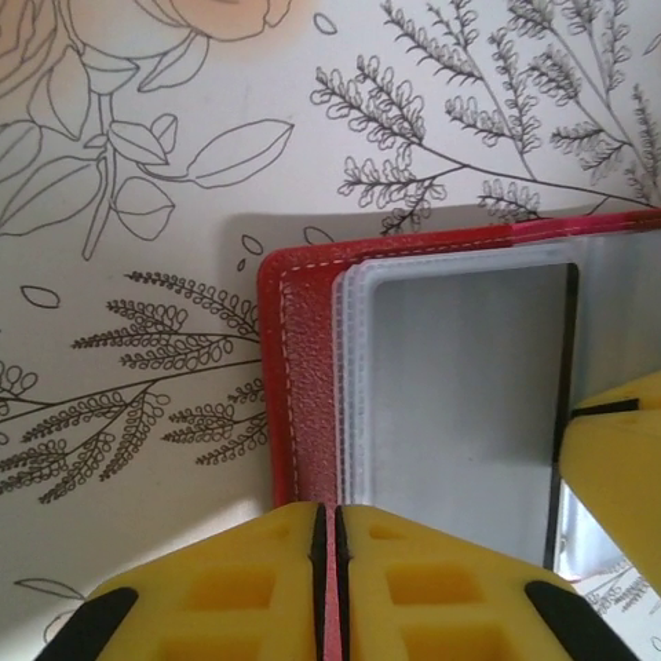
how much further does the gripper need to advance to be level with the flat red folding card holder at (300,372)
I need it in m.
0.015 metres.
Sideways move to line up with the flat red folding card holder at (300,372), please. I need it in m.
Left by 0.006 metres.
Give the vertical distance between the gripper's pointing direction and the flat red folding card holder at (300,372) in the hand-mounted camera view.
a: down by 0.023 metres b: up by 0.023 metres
b
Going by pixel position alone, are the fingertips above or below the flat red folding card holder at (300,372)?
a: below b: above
a
